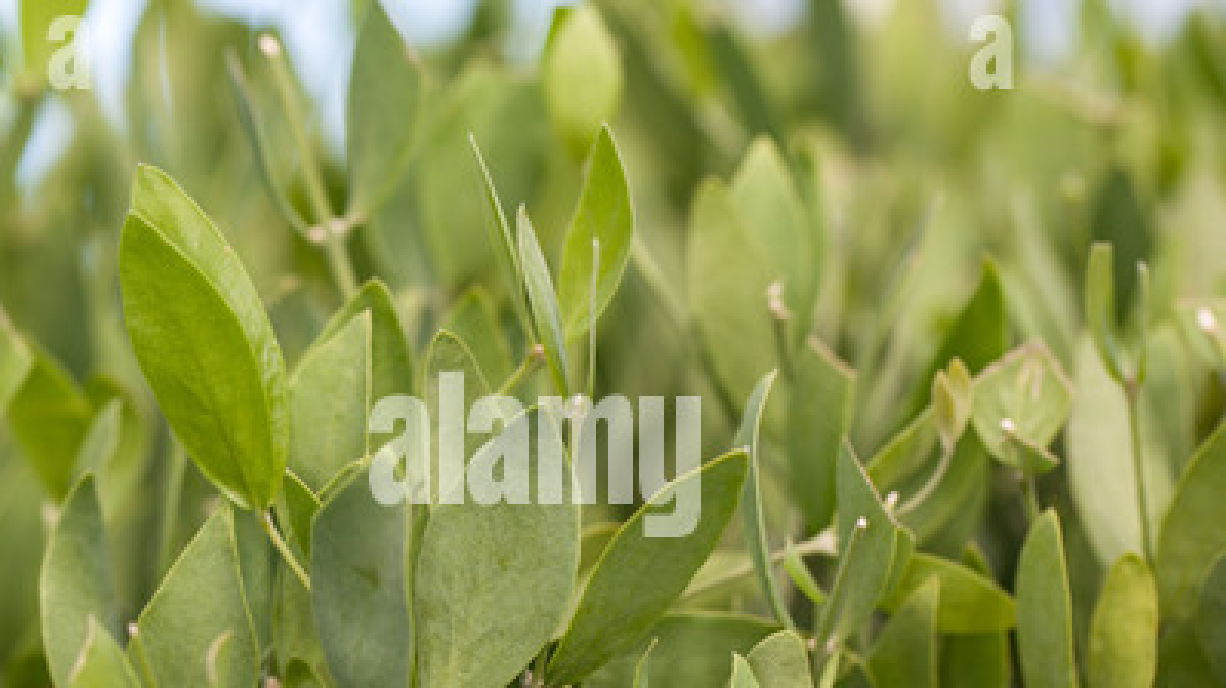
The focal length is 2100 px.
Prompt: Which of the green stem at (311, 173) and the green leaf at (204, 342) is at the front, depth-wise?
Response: the green leaf

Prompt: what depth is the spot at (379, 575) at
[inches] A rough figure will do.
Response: 8 in

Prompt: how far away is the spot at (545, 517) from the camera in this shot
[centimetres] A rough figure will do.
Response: 21 cm

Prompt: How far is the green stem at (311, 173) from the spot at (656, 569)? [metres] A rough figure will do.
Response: 0.08 m

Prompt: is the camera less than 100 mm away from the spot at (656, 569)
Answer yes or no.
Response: no

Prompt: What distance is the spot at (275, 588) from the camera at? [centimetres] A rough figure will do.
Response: 23 cm

